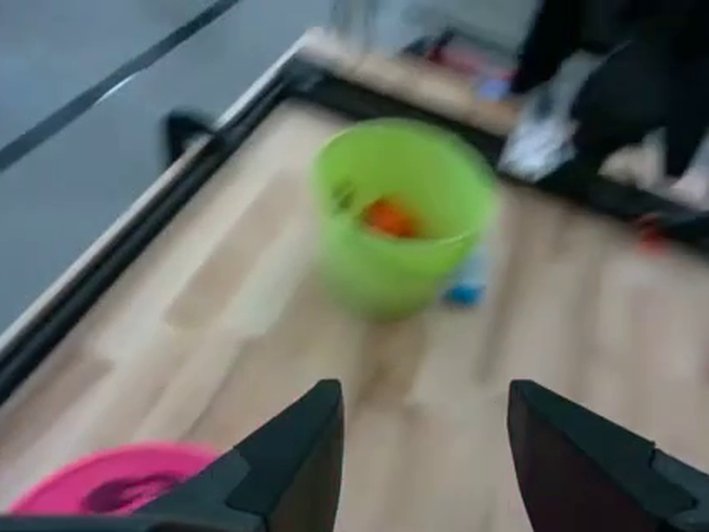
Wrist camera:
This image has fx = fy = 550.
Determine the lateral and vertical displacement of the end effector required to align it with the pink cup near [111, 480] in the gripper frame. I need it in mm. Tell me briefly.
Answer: Go 151mm to the left and 127mm down.
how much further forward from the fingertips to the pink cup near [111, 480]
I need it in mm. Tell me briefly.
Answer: Roughly 138mm ahead of the tips.
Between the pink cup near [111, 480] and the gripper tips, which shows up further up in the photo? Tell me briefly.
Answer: The gripper tips are further up in the photo.
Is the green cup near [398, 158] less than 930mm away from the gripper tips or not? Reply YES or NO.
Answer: YES
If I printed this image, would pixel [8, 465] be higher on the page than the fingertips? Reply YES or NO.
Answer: NO.
